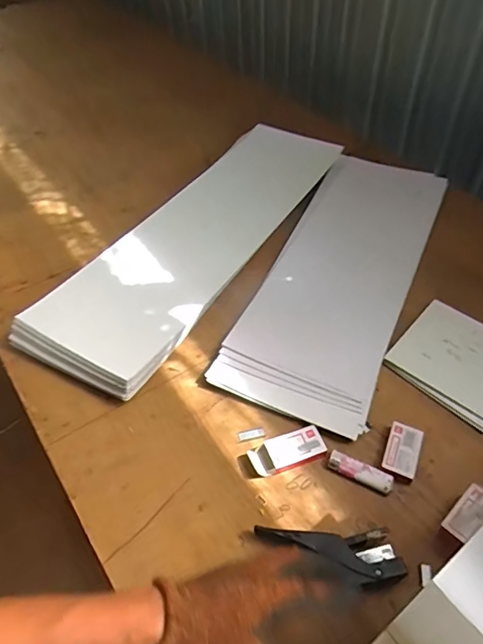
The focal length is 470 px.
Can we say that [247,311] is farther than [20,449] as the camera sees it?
No

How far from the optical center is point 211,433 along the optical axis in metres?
0.595

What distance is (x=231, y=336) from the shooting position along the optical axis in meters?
0.682

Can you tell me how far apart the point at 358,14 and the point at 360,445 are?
102.8 centimetres

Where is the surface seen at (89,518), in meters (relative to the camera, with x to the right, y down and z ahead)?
(-0.171, 0.220, 0.522)

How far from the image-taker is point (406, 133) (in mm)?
1163

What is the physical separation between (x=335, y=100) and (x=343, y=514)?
42.59 inches

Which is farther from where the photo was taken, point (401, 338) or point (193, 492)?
point (401, 338)

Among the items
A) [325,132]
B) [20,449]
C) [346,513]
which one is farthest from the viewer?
[20,449]

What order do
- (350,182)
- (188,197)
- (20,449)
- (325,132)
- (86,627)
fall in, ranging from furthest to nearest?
1. (20,449)
2. (325,132)
3. (350,182)
4. (188,197)
5. (86,627)

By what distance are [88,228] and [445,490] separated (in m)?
0.745

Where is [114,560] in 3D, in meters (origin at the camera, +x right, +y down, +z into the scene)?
(-0.134, 0.252, 0.491)

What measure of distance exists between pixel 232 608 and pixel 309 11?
1293mm

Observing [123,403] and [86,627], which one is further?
[123,403]

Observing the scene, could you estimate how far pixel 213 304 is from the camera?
2.420ft

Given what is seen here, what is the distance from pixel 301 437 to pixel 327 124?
100.3cm

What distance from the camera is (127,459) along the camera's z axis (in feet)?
1.866

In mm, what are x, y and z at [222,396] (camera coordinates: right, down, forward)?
(-26, 101, 634)

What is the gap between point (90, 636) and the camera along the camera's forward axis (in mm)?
321

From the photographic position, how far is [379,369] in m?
0.662

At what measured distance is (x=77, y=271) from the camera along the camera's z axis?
76.5 cm

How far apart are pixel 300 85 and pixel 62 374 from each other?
3.557ft

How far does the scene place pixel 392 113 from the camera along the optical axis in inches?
45.78
